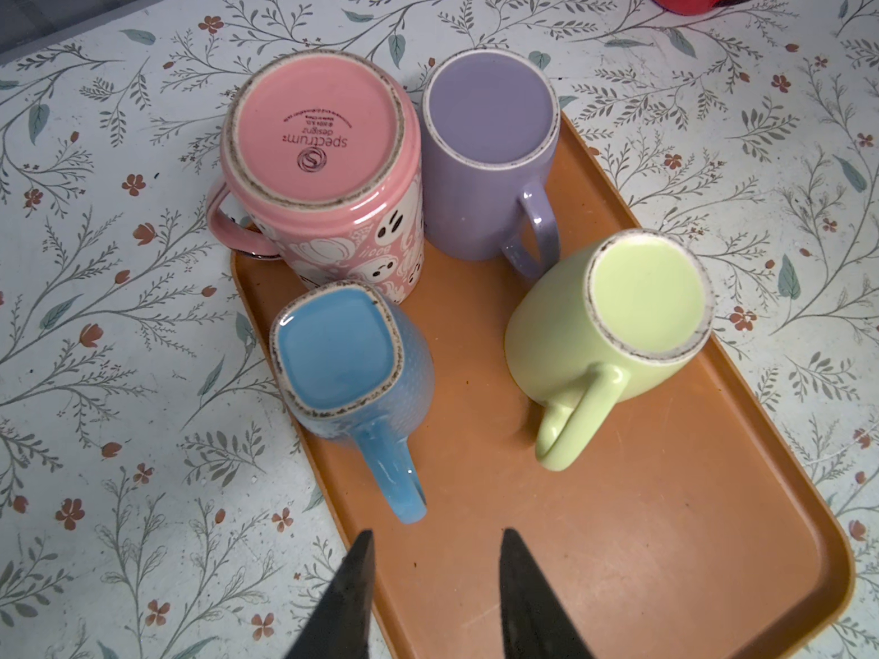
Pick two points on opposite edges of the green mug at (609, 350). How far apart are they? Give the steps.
Actual span ≈ 7.0 cm
Endpoints: (544, 275), (645, 392)
Apparent span = √((645 - 544)² + (392 - 275)²) = 155 px
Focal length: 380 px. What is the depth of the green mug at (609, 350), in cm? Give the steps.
Depth = focal length · actual span / apparent span = 380 · 7.0 / 155 = 17.2 cm
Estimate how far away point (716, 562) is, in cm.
23.4
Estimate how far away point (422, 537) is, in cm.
23.2
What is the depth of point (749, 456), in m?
0.249
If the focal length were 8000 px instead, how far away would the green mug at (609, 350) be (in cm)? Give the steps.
Depth = focal length · actual span / apparent span = 8000 · 7.0 / 155 = 361.3 cm
